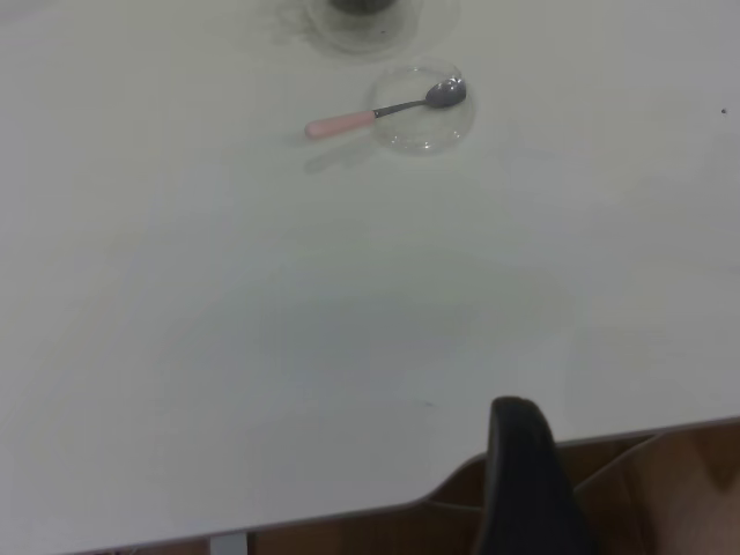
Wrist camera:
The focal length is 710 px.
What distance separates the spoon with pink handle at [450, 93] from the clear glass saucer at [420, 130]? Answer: 1.6 inches.
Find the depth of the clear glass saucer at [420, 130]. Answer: 22.4 inches.
